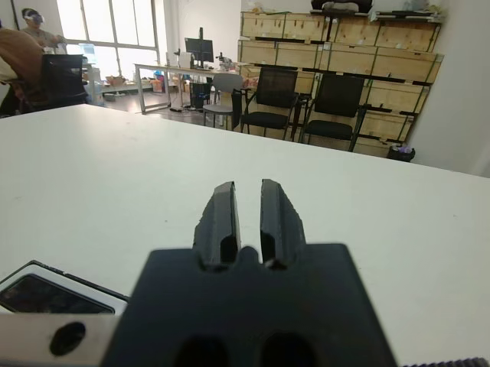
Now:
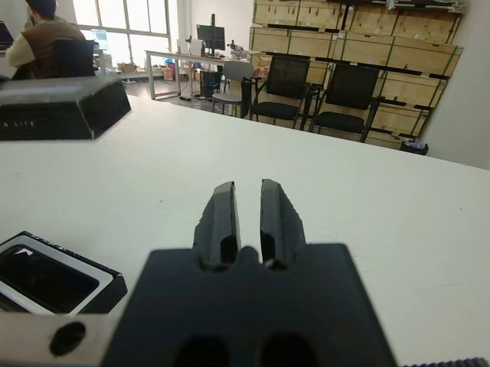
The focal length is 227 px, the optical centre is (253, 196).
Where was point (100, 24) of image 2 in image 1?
[88, 38]
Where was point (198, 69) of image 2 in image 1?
[187, 81]
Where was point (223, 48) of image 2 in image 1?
[211, 60]
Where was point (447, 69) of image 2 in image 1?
[429, 76]
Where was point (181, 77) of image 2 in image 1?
[170, 89]
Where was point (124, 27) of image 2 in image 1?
[112, 40]
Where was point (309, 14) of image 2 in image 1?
[295, 27]
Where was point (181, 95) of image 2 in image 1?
[171, 106]
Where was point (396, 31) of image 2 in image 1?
[378, 41]
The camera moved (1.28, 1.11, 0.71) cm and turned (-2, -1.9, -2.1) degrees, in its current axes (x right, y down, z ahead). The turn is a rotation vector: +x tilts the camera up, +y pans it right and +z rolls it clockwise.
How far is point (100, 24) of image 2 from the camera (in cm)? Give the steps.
In image 1: (88, 38)
Lens distortion: small
With the camera's turn undone = (88, 38) rotated by (2, 1.9, 2.1) degrees = (101, 24)
Parallax in x = 101 - 100 = 1 px, too small to triangulate
Depth ~ 381.1 cm
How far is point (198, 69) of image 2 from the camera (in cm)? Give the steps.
In image 1: (187, 81)
Lens distortion: small
With the camera's turn undone = (187, 81) rotated by (2, 1.9, 2.1) degrees = (198, 70)
Parallax in y = 70 - 69 = 1 px, too small to triangulate
Depth ~ 437.6 cm
